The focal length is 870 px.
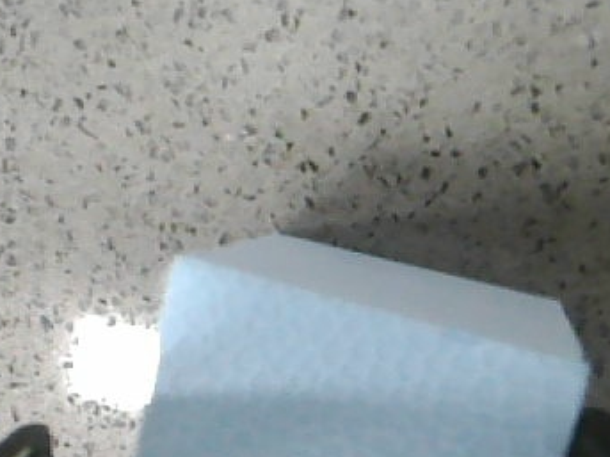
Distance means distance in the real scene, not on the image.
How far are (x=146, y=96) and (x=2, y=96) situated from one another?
1.30 inches

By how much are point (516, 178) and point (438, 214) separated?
0.055 ft

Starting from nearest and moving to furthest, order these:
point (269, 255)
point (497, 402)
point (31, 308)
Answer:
point (497, 402) < point (269, 255) < point (31, 308)

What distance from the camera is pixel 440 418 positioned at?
0.12 meters

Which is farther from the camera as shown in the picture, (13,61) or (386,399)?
(13,61)

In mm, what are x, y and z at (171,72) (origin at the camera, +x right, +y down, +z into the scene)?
(-28, -33, 186)

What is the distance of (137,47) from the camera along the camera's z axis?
187 millimetres

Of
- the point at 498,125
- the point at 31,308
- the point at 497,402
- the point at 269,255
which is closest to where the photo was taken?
the point at 497,402

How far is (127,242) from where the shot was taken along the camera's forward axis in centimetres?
19.1

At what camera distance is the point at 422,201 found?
17.8cm

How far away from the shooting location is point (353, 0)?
0.18m

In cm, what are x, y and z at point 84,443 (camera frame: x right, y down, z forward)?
(-4.9, 4.8, 19.6)

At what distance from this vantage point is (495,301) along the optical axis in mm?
148

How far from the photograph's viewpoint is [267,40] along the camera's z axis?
18.2 centimetres

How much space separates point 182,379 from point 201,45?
0.09 meters

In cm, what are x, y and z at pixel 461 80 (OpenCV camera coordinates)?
(3.1, -2.9, 17.5)

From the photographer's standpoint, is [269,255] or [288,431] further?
[269,255]

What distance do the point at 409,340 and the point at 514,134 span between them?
7.1 centimetres

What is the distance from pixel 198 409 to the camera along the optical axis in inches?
4.85

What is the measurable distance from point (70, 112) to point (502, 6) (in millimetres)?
93

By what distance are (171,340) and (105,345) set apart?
75 mm

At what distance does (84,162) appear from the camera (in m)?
0.19

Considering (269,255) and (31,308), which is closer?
(269,255)
